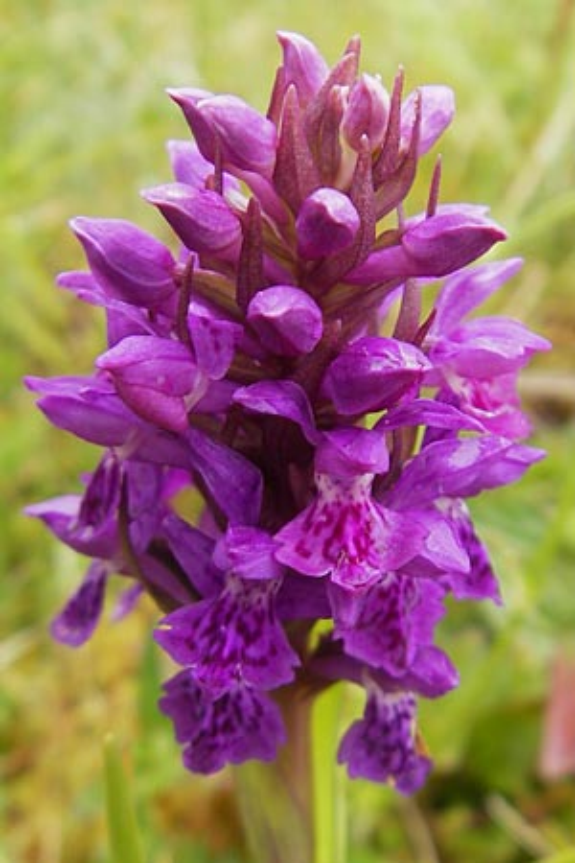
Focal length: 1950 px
Input: In this photo, does the individual orchid floret near x=482, y=349 lie less than 3.4 inches from the point the shot was taken from?
(A) Yes
(B) No
Output: (B) No
Input: Checking: how far is the orchid from my camera right now?
(A) 30.8 inches
(B) 2.9 inches
(C) 6.4 inches
(D) 14.0 inches
Output: (C) 6.4 inches
Input: Camera-to-flower bud near x=432, y=246 range?
(A) 6.6 inches
(B) 14.4 inches
(C) 9.7 inches
(D) 21.2 inches
Output: (A) 6.6 inches
Input: please estimate depth for the magenta petal near x=460, y=468
(A) 6.8 inches
(B) 2.9 inches
(C) 4.4 inches
Output: (A) 6.8 inches
Input: Could you estimate how far the surface at x=248, y=148 is from the camera?
(A) 11.8 inches
(B) 6.7 inches
Output: (B) 6.7 inches
